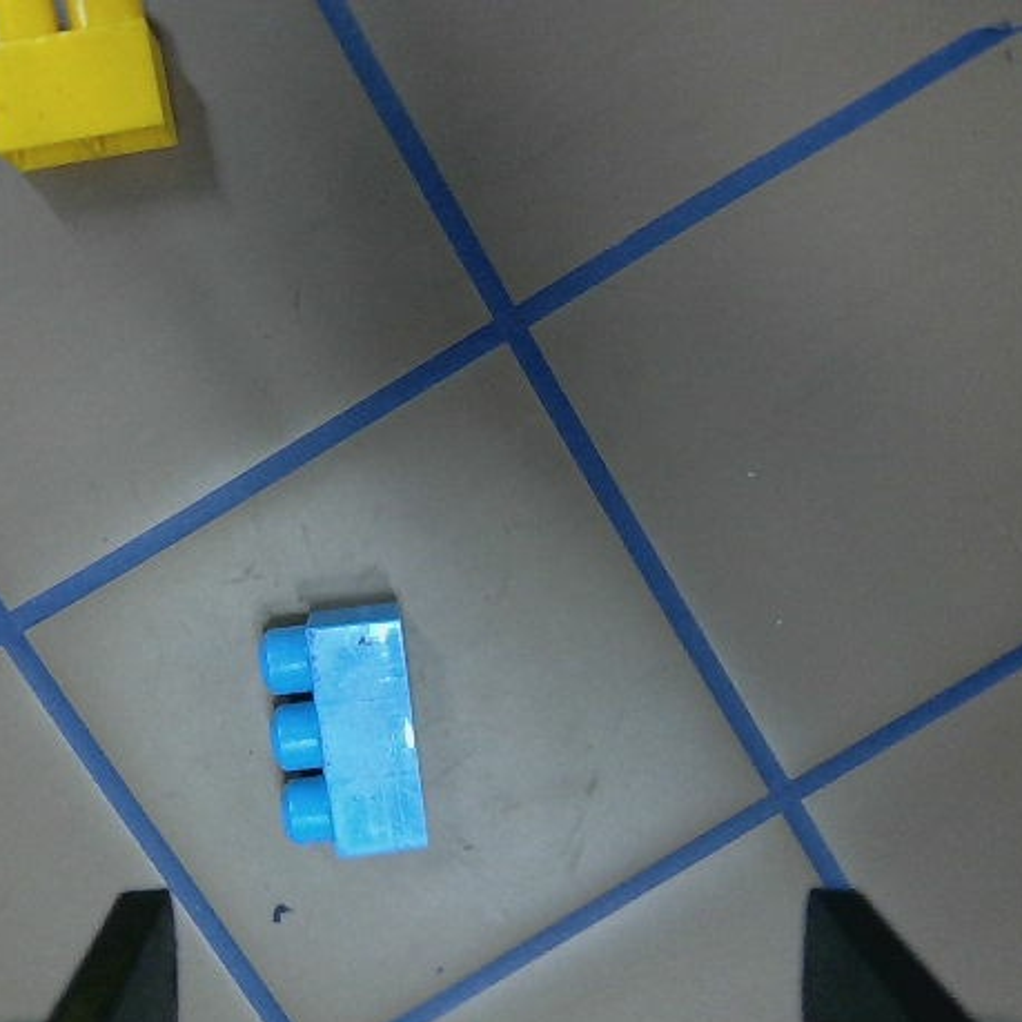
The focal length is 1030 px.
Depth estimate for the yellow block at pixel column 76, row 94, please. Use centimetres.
Approximately 35.3 centimetres.
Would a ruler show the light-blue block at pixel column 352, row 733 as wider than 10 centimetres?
Nope.
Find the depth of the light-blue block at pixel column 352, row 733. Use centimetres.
Approximately 39.0 centimetres.
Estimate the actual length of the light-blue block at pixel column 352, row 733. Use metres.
Approximately 0.096 metres.
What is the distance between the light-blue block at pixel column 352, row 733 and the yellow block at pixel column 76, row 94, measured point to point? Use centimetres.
Approximately 24.8 centimetres.
